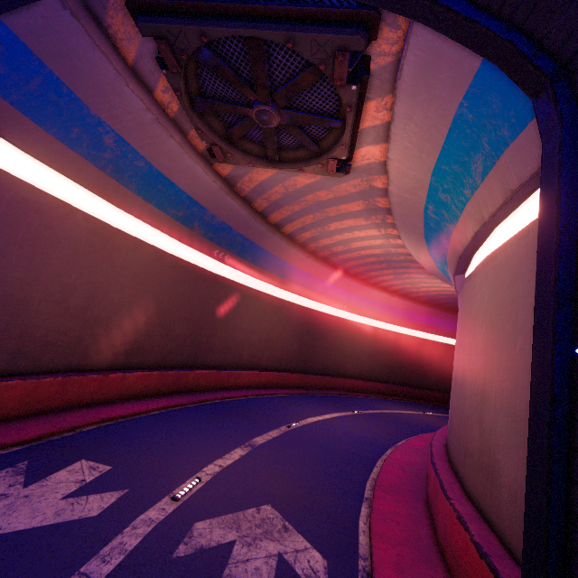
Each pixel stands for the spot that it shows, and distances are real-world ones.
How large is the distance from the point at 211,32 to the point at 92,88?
15.4ft

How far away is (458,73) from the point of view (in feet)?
20.2

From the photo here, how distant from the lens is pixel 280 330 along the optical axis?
84.8ft

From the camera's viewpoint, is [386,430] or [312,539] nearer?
[312,539]

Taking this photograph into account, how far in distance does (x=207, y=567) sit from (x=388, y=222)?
15.8m

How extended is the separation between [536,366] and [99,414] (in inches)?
537

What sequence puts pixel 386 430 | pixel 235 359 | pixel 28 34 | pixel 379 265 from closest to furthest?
pixel 28 34 < pixel 386 430 < pixel 235 359 < pixel 379 265

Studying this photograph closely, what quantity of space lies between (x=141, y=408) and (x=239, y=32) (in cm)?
1395

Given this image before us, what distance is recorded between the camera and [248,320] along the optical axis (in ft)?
74.7

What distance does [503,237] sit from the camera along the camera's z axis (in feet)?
26.5

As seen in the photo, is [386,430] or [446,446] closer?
[446,446]

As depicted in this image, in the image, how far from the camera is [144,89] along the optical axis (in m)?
9.54

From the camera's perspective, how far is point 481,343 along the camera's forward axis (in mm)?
7789

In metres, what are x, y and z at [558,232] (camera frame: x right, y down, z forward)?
(3.77, -0.79, 4.04)

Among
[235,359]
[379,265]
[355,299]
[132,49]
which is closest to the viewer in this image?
[132,49]

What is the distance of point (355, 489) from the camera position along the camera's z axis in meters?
9.56

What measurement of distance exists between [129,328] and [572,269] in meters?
15.7

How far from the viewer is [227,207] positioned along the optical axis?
16.0m

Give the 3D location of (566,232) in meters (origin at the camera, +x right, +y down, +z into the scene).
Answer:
(3.86, -0.79, 4.02)

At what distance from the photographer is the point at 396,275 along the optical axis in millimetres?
27375

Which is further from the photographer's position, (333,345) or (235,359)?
(333,345)

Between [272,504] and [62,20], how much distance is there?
1343 centimetres

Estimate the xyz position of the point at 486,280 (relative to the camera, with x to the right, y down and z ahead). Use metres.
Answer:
(5.52, -0.24, 8.08)
